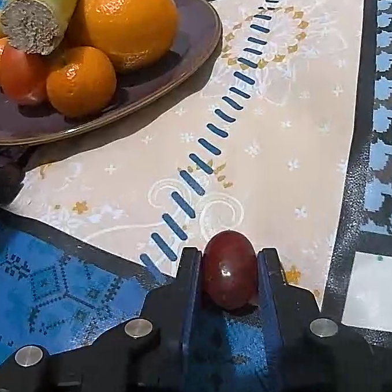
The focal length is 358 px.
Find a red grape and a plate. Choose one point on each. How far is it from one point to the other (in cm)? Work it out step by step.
Red grape: at (230, 268), depth: about 11.3 cm
Plate: at (178, 69), depth: about 19.5 cm
Gap in the image plane: about 9.4 cm
Depth gap = 19.5 - 11.3 = 8.2 cm
Total distance = sqrt(gap in the image plane^2 + depth gap^2) = sqrt(9.4^2 + 8.2^2) = 12.5 cm
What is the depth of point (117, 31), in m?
0.175
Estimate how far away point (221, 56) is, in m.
0.200
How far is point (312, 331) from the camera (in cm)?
7.5
